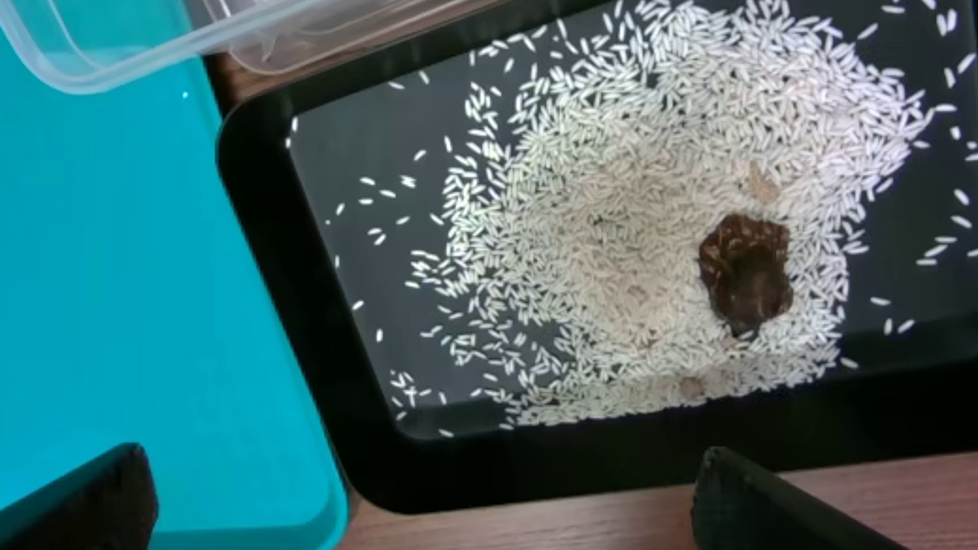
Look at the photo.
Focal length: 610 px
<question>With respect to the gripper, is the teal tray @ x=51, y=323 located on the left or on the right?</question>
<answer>left</answer>
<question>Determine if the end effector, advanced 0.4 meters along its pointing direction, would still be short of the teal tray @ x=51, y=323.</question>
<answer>no</answer>
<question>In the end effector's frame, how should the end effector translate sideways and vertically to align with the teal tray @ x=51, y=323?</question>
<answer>left: 0.204 meters, then down: 0.101 meters</answer>
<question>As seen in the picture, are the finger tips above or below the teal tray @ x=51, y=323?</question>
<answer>below</answer>
